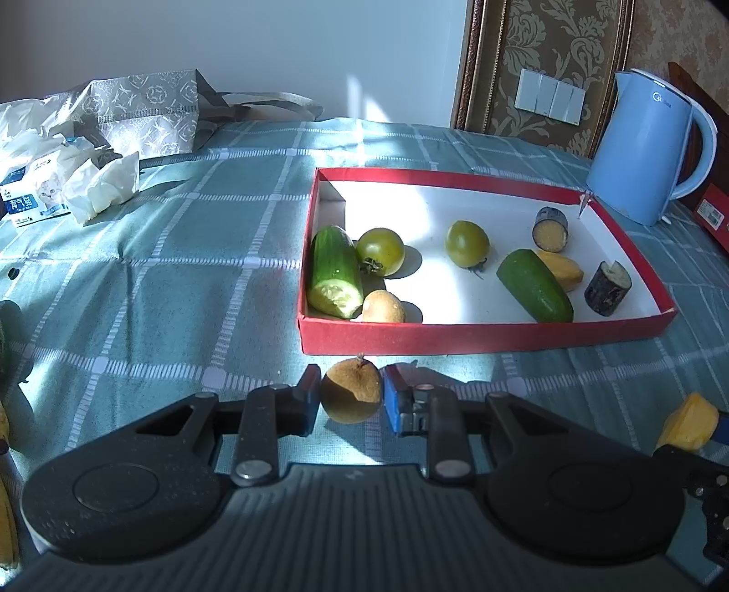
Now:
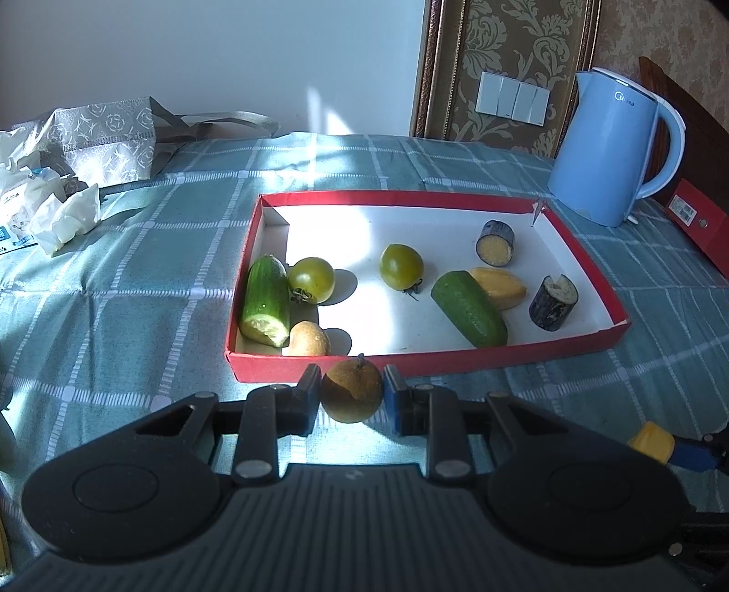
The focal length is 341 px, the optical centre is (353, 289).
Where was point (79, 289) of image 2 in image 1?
[115, 257]
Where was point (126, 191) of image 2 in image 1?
[165, 164]
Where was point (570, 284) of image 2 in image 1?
[623, 270]
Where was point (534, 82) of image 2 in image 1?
[570, 82]
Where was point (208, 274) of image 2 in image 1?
[263, 244]
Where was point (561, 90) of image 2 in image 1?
[596, 91]
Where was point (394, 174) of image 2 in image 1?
[443, 161]
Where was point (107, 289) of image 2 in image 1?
[148, 257]
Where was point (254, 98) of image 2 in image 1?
[293, 83]
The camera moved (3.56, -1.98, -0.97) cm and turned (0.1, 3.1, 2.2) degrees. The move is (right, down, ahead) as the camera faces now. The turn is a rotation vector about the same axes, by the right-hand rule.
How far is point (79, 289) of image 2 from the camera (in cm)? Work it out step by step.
Same point in image 1: (115, 257)
Lens distortion: too large to triangulate
Depth by eye ~ 24.5 cm
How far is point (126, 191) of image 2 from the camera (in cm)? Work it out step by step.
Same point in image 1: (165, 164)
Lens distortion: too large to triangulate
Depth by eye ~ 37.4 cm
